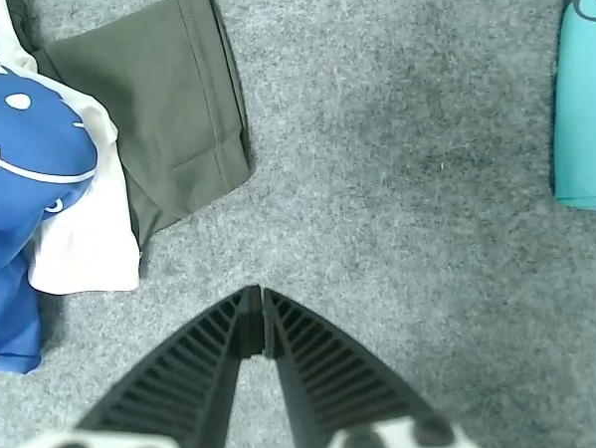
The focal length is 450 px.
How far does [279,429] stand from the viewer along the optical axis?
247mm

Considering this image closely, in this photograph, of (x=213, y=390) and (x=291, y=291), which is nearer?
(x=213, y=390)

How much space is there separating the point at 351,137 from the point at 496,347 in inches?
5.33

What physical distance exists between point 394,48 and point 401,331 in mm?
144

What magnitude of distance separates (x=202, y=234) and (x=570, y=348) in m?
0.205

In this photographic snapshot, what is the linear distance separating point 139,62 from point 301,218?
111 millimetres

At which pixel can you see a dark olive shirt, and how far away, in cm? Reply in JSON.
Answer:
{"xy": [160, 119], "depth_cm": 22.2}

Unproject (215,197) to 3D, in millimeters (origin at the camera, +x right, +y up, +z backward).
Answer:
(-42, 14, -230)

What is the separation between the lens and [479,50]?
0.220 metres

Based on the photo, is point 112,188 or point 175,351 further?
point 112,188

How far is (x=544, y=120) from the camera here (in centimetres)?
22.5

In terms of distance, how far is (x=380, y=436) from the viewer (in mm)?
77

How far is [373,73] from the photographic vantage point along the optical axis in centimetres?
22.1

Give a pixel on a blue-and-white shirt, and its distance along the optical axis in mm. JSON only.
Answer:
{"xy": [23, 169], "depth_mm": 181}

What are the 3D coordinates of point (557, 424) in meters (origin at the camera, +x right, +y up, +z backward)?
(0.144, -0.111, -0.258)

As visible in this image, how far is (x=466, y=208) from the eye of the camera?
9.18 inches

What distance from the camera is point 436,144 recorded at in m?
0.227

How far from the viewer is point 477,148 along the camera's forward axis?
227 mm

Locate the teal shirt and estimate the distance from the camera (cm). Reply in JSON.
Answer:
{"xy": [583, 100], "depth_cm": 21.3}
